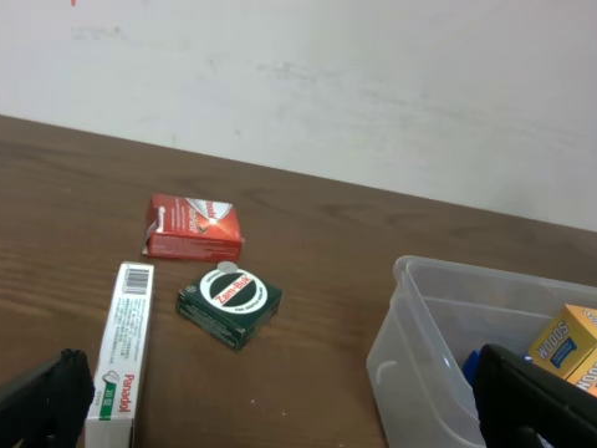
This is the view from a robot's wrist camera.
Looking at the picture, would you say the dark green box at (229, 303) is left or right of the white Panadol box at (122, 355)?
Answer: Right
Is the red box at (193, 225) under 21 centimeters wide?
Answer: Yes
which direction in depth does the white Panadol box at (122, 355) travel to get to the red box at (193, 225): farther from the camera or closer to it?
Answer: Farther
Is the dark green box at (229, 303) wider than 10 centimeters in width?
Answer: No
